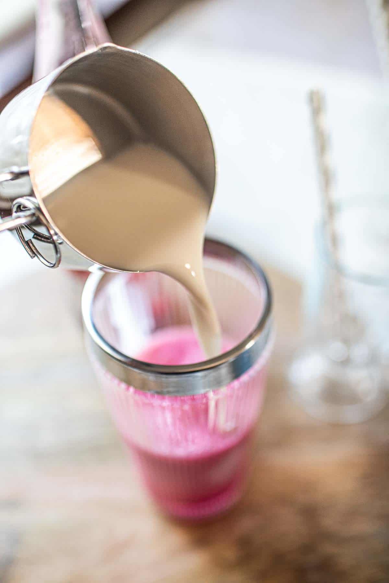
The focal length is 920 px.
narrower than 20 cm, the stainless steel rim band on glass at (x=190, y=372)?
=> Yes.
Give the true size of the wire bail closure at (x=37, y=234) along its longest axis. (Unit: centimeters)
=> 3.0 cm.
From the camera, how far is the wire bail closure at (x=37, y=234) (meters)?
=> 0.355 m.
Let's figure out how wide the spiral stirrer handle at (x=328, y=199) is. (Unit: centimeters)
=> 0.6 cm.
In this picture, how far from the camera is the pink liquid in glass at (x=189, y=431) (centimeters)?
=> 43.0 cm.
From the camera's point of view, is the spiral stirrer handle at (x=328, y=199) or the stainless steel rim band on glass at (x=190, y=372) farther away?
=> The spiral stirrer handle.
